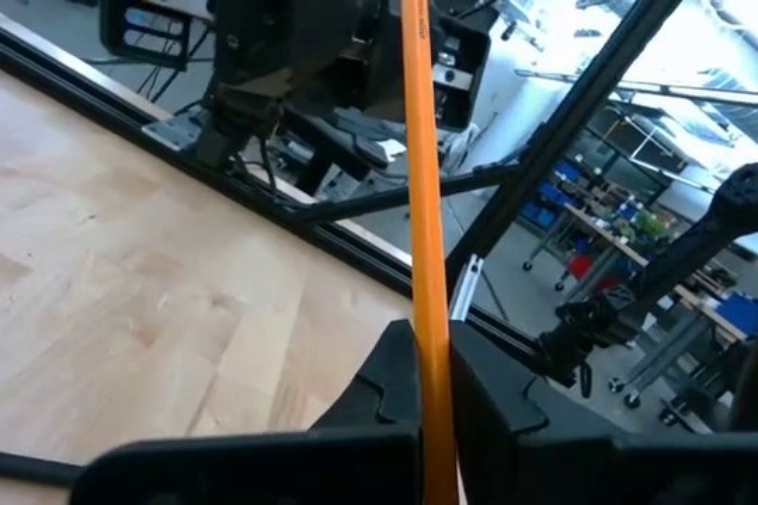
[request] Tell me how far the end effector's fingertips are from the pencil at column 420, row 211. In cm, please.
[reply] 3.4cm.
